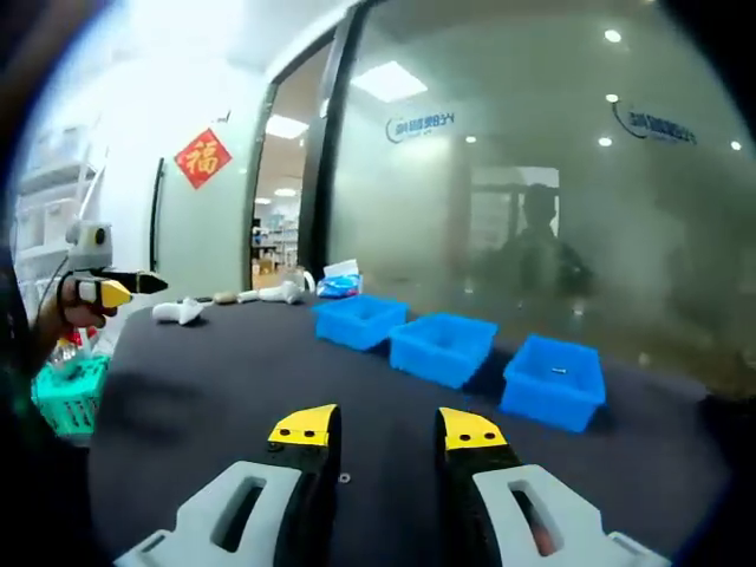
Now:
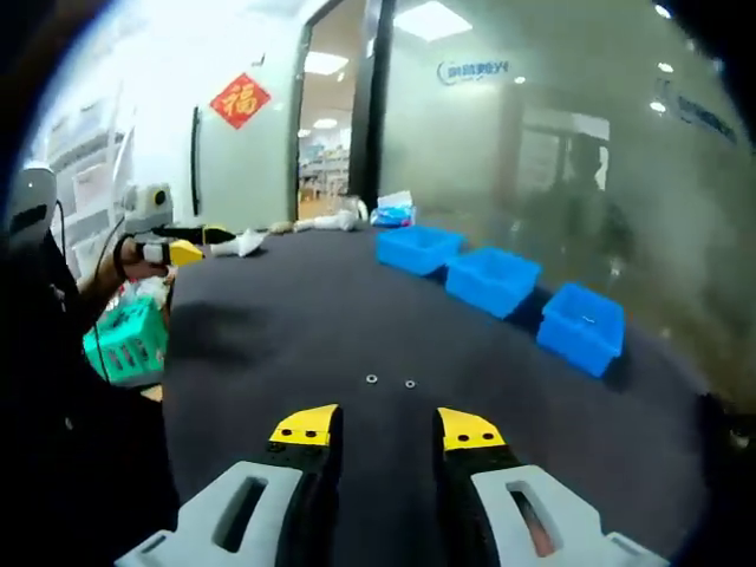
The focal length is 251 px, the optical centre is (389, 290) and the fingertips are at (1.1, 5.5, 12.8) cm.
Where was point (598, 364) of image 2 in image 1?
[578, 419]
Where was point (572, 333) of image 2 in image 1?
[542, 391]
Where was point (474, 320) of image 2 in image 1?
[424, 396]
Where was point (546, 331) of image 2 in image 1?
[511, 396]
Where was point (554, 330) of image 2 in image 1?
[520, 392]
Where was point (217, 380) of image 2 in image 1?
[145, 456]
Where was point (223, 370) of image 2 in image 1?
[152, 445]
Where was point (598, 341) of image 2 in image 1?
[574, 393]
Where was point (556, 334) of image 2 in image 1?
[524, 397]
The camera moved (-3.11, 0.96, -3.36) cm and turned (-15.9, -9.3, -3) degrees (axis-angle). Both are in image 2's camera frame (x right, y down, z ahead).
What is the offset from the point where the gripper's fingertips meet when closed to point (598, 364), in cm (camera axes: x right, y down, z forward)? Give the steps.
Match in image 1: (578, 419)
Lens distortion: too large to triangulate
Depth by eye ≈ 21.7 cm
Right of the camera ≈ 25.7 cm
Down from the camera ≈ 9.0 cm
From the fingertips = (right, down, depth) - fingertips = (25.7, 9.0, 21.7) - (1.1, 5.5, 12.8) = (24.6, 3.5, 8.9) cm
Between the fingers? no
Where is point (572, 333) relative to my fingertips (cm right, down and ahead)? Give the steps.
Match in image 1: (542, 391)
Lens distortion: too large to triangulate
Depth by eye ≈ 24.2 cm
Right of the camera ≈ 22.3 cm
Down from the camera ≈ 5.2 cm
From the fingertips = (right, down, depth) - fingertips = (22.3, 5.2, 24.2) - (1.1, 5.5, 12.8) = (21.2, -0.3, 11.4) cm
Between the fingers? no
